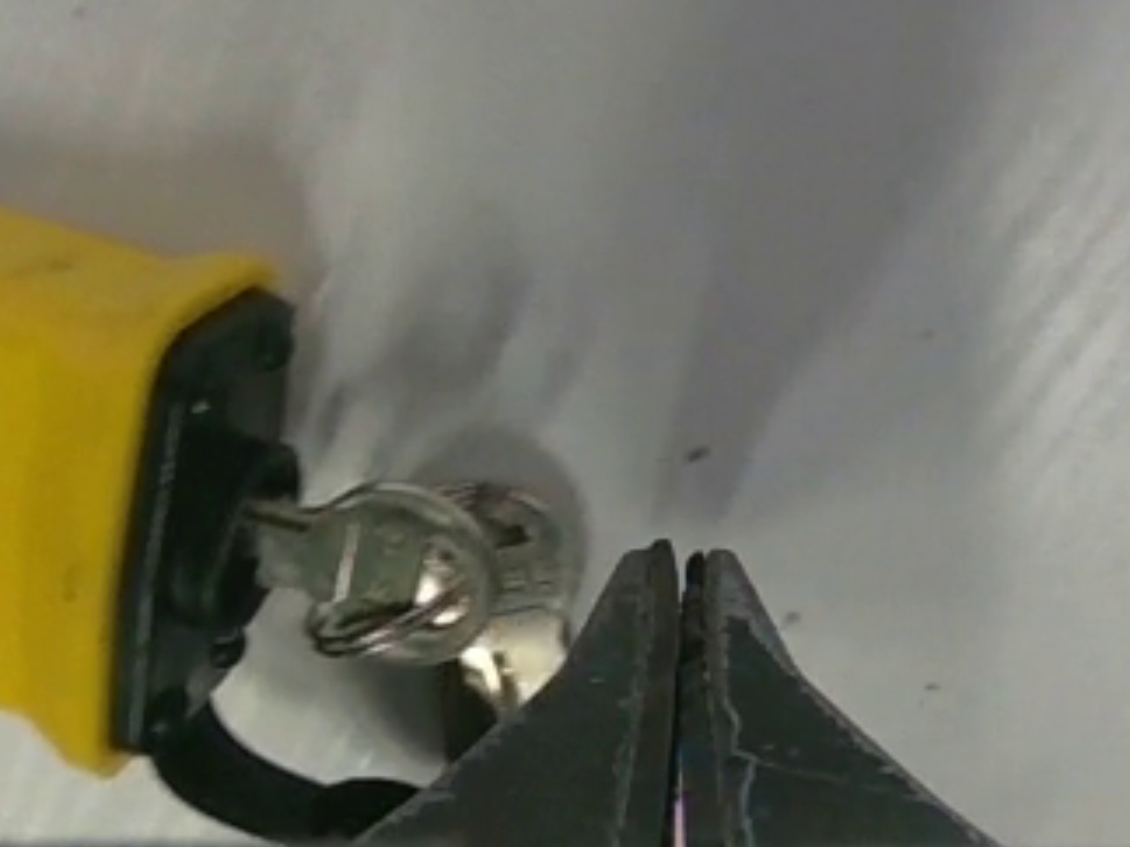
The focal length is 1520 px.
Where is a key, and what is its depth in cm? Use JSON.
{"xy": [379, 558], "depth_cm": 14.4}
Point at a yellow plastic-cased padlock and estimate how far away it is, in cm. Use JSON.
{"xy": [50, 369], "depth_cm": 12.5}
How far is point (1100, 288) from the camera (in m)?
0.149
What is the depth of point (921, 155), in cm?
14.7
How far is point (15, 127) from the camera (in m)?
0.151
